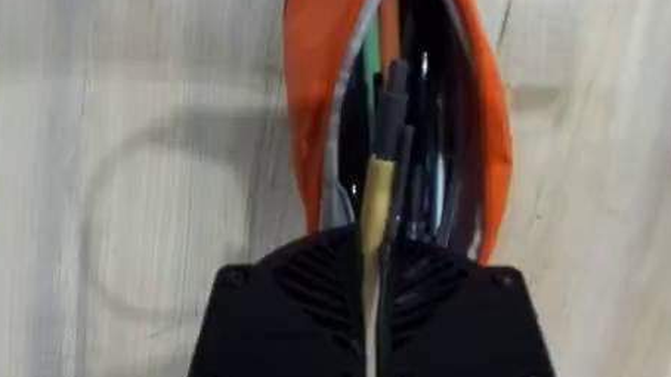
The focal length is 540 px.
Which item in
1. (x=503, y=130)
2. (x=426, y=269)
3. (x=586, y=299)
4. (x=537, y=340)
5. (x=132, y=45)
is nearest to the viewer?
(x=537, y=340)

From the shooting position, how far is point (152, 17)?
0.30 m

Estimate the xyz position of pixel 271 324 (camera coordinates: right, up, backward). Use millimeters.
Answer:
(-16, -35, -138)

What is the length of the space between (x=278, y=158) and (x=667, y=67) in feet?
0.84

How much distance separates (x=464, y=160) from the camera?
27.4 centimetres

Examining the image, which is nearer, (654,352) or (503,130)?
(503,130)

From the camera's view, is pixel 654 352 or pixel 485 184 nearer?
pixel 485 184

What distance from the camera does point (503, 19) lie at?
0.32 metres

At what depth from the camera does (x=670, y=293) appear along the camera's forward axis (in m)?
0.38

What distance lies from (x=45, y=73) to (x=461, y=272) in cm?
25.6

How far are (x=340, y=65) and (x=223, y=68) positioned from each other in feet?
0.35

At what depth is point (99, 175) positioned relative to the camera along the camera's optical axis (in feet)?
1.04

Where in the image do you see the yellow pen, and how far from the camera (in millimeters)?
(374, 204), 189 millimeters

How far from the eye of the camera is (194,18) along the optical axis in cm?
30.3

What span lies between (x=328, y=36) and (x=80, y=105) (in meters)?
0.16

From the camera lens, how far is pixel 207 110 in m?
0.31

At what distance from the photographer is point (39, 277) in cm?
32.6

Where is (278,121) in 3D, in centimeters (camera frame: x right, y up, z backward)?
(-3.3, 3.9, -32.0)
